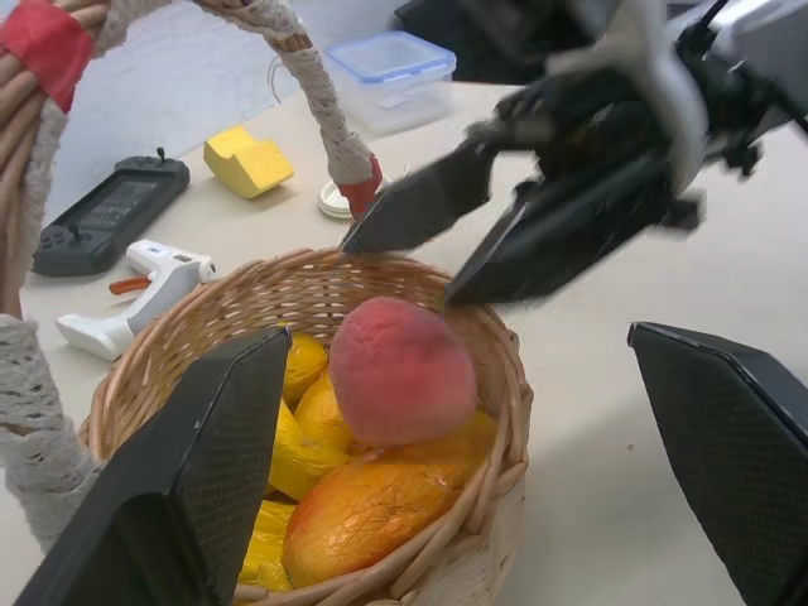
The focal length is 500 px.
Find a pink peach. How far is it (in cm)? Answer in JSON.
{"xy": [402, 371], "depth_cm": 19.1}
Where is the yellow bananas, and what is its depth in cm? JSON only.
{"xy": [293, 436], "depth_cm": 25.8}
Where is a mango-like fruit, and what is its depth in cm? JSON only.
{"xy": [374, 506], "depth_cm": 18.0}
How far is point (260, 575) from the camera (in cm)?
20.0
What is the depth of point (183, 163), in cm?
66.3
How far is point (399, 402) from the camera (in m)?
0.191
